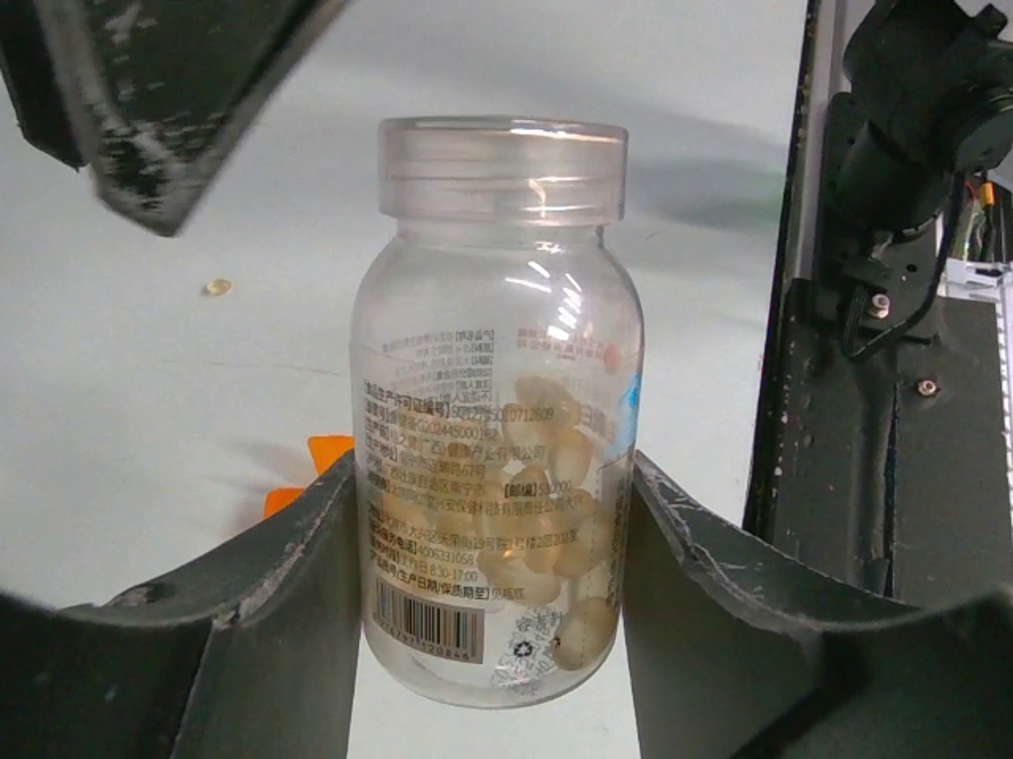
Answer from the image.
Planning a pinch grasp on the vial: how wide is it? Answer in a sentence. My estimate is 47 millimetres.
Tell me the distance between the camera and the single small pill. Tell me briefly. Maybe 442 millimetres.
If you measured the vial with a tape, what would you get along its longest side? Tell me briefly. 93 millimetres, roughly.
how far is it the vial @ x=499, y=396 to the single small pill @ x=216, y=288
Tell me briefly. 396 millimetres
